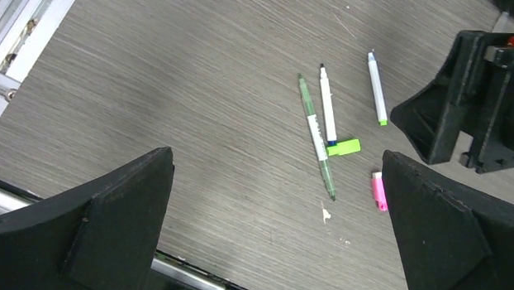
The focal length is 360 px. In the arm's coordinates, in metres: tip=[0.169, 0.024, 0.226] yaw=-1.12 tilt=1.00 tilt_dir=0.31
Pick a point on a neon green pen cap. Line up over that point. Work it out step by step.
Neon green pen cap: at (345, 147)
Spot straight below the gripper: (231, 156)
Gap right in the picture ≈ 0.118 m
Gap up in the picture ≈ 0.010 m
Picture right, in the arm's axes = (cos(yaw), sin(yaw)) = (cos(-1.12), sin(-1.12)) = (0.436, -0.900)
Picture up, in the arm's axes = (-sin(yaw), cos(yaw)) = (0.900, 0.436)
Move = gap right * picture right + gap up * picture up = 0.118 * (0.436, -0.900) + 0.010 * (0.900, 0.436) = (0.060, -0.102) m
New position = tip + move = (0.169, 0.024) + (0.060, -0.102) = (0.229, -0.078) m
Length of the move = sqrt(0.060^2 + (-0.102)^2) = 0.118 m
Lined up before moving (within 0.02 m)? 0.118 >= 0.02, so no
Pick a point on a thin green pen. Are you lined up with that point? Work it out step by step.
Thin green pen: at (317, 139)
Spot straight below the gripper: (231, 156)
Gap right in the picture ≈ 0.089 m
Gap up in the picture ≈ 0.018 m
Picture right, in the arm's axes = (cos(yaw), sin(yaw)) = (cos(-1.12), sin(-1.12)) = (0.436, -0.900)
Picture up, in the arm's axes = (-sin(yaw), cos(yaw)) = (0.900, 0.436)
Move = gap right * picture right + gap up * picture up = 0.089 * (0.436, -0.900) + 0.018 * (0.900, 0.436) = (0.055, -0.072) m
New position = tip + move = (0.169, 0.024) + (0.055, -0.072) = (0.224, -0.048) m
Length of the move = sqrt(0.055^2 + (-0.072)^2) = 0.091 m
Lined up (within 0.02 m)? 0.091 >= 0.02, so no
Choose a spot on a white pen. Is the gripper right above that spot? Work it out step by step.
White pen: at (381, 108)
Spot straight below the gripper: (231, 156)
Gap right in the picture ≈ 0.162 m
Gap up in the picture ≈ 0.052 m
Picture right, in the arm's axes = (cos(yaw), sin(yaw)) = (cos(-1.12), sin(-1.12)) = (0.436, -0.900)
Picture up, in the arm's axes = (-sin(yaw), cos(yaw)) = (0.900, 0.436)
Move = gap right * picture right + gap up * picture up = 0.162 * (0.436, -0.900) + 0.052 * (0.900, 0.436) = (0.117, -0.123) m
New position = tip + move = (0.169, 0.024) + (0.117, -0.123) = (0.286, -0.099) m
Length of the move = sqrt(0.117^2 + (-0.123)^2) = 0.170 m
Lined up (within 0.02 m)? 0.170 >= 0.02, so no
